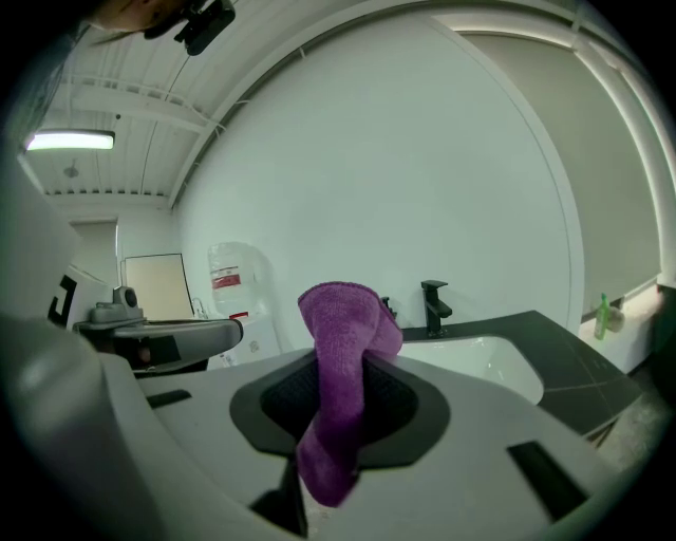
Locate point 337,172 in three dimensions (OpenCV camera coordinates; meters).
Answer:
(-0.009, -0.449, 0.667)

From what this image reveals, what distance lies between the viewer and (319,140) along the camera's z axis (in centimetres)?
68.7

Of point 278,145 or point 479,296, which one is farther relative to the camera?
point 278,145

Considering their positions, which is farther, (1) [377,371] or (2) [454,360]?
(2) [454,360]

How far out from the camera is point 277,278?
0.896 metres

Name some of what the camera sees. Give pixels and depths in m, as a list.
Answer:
- purple cloth [341, 364]: 0.076 m

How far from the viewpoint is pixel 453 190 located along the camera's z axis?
1.555ft

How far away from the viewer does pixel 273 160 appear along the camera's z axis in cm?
83.7

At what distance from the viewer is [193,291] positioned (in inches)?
67.04

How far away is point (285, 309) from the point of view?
2.931 feet

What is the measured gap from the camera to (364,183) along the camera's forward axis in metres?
0.619

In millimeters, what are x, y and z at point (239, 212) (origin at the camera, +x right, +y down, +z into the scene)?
(-737, -422, 1022)

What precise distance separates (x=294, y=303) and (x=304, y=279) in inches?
6.57

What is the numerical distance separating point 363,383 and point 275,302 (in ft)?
3.121

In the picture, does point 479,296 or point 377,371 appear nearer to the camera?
point 377,371

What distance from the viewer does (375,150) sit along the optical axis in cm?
57.9

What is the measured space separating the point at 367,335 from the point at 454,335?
57.3 cm
